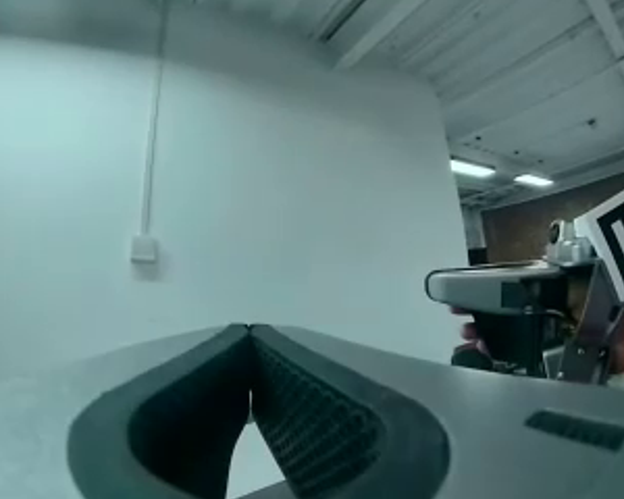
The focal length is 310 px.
1. Taking 6 feet as the threshold, is the spot at pixel (90,256) beyond it from the camera?
1: No 2: Yes
1: No
2. Need to know if the spot at pixel (300,113) is further from the camera than the spot at pixel (431,333).
1: No 2: Yes
1: No
3. Which has the larger distance to the camera, the spot at pixel (36,36) or the spot at pixel (231,46)?
1: the spot at pixel (231,46) 2: the spot at pixel (36,36)
1: the spot at pixel (231,46)
4. Which has the larger depth value, the spot at pixel (279,244) or the spot at pixel (506,227)?
1: the spot at pixel (506,227) 2: the spot at pixel (279,244)
1: the spot at pixel (506,227)
